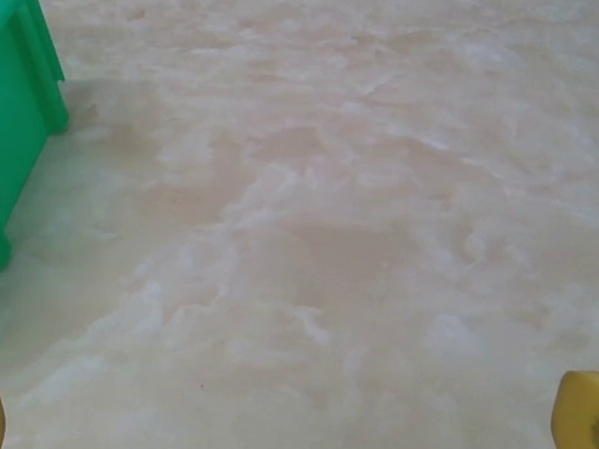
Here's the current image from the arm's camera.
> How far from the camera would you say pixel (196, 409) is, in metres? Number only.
0.19
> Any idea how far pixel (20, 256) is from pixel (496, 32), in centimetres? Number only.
30
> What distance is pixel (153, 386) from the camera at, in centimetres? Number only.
19
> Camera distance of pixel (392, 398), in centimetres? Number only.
19
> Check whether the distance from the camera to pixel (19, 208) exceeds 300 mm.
no
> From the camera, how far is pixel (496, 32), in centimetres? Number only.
35
